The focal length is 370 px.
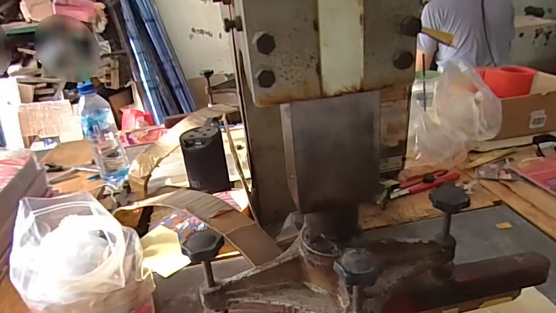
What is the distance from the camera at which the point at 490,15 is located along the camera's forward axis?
5.505 ft

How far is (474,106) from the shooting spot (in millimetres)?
800

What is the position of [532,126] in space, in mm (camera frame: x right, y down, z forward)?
(602, -71, 860)

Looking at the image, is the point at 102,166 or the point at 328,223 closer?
the point at 328,223

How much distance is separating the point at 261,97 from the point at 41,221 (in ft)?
1.283

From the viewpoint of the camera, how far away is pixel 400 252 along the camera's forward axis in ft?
1.199

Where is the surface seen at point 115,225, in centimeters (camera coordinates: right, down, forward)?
(-19.7, 8.4, 46.1)

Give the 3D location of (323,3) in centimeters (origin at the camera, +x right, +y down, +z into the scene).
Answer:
(2.9, -9.7, 23.4)

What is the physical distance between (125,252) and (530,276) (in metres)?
0.460

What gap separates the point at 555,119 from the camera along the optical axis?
2.788 feet

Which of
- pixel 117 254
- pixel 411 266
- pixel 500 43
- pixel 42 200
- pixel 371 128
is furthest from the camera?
pixel 500 43

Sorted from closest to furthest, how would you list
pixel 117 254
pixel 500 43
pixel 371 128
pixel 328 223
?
pixel 371 128, pixel 328 223, pixel 117 254, pixel 500 43

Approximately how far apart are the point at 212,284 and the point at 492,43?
5.978ft

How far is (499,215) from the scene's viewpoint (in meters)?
0.612

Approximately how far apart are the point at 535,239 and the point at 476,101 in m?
0.359

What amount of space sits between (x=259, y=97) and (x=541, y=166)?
27.66 inches

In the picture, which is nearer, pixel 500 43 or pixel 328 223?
pixel 328 223

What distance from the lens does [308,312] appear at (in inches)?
12.94

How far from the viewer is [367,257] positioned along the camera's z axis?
287 mm

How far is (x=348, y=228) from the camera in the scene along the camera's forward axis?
0.341 metres

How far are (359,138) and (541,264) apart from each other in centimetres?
29.4

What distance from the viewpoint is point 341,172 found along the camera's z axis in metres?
0.297

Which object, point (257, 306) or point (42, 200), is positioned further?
point (42, 200)
